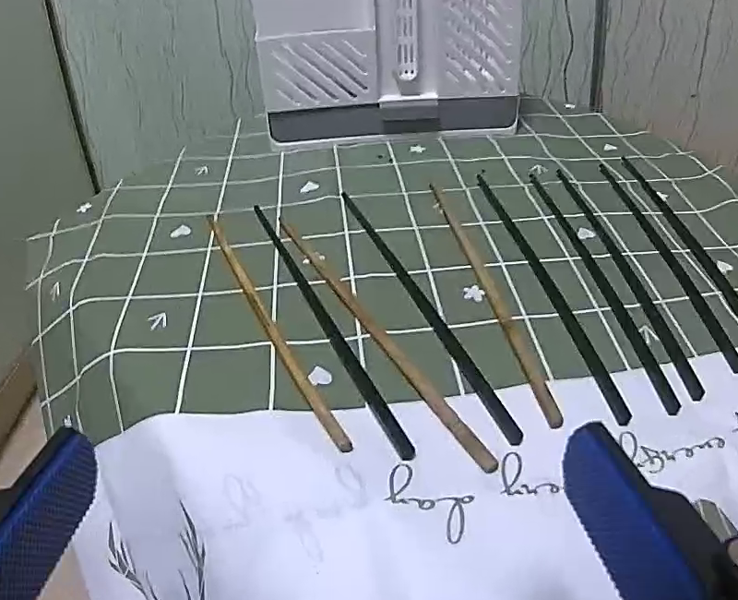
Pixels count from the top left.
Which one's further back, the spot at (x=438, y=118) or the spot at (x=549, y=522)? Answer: spot at (x=438, y=118)
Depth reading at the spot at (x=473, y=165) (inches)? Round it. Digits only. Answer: 18
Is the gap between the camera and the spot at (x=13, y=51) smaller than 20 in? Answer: no
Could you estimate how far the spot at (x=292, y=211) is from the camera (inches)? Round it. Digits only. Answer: 16
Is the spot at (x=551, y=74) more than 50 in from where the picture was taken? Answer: no
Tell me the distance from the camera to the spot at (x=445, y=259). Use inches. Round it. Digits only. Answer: 14
